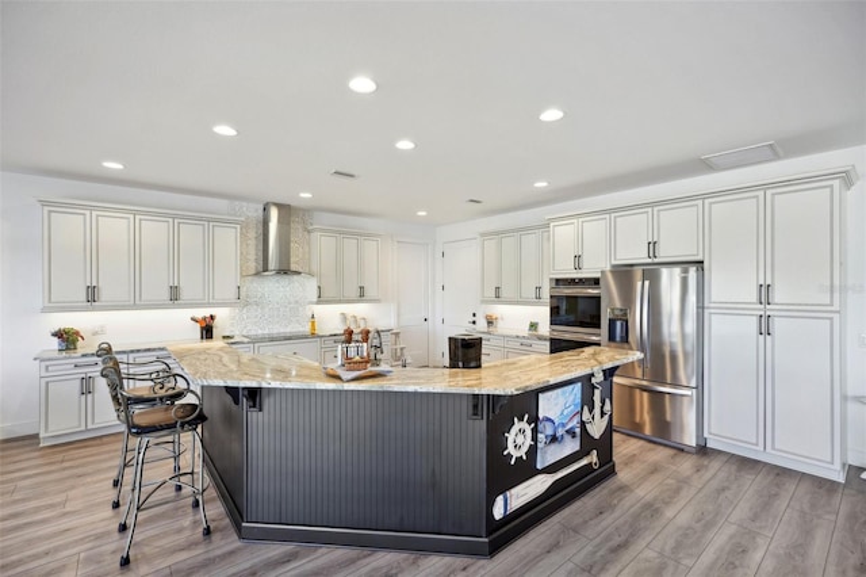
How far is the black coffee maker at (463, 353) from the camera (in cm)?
273.0
